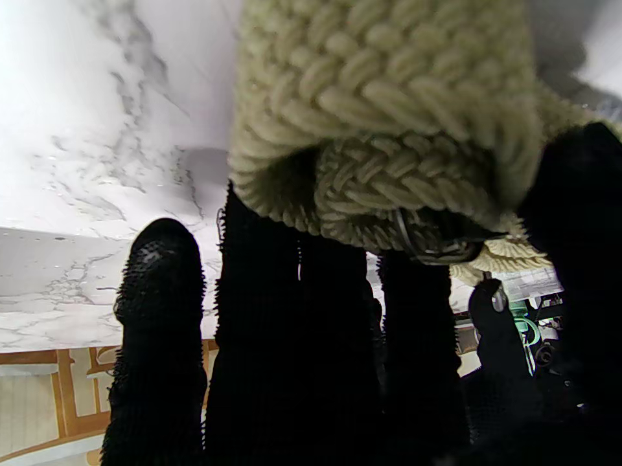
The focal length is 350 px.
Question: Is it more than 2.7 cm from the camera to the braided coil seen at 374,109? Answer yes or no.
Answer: yes

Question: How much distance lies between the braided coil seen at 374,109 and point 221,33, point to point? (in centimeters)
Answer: 3.5

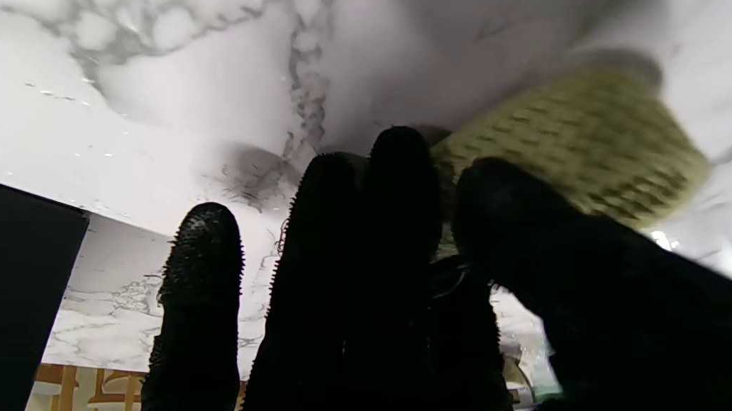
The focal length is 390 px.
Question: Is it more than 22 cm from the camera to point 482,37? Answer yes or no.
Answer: no

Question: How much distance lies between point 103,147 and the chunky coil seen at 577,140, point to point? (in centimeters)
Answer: 13.6

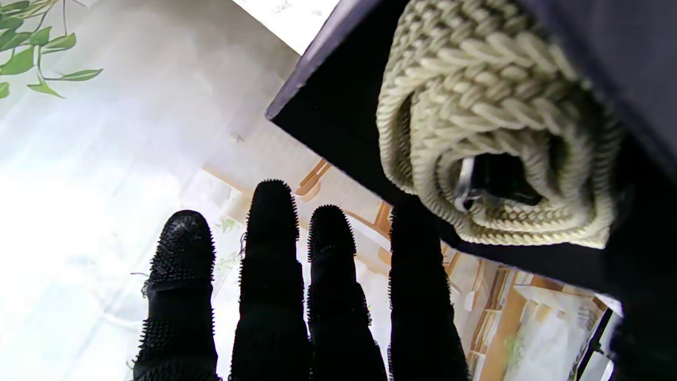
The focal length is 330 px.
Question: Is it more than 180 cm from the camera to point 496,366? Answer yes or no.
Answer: no

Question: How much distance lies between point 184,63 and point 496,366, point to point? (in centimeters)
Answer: 106.8

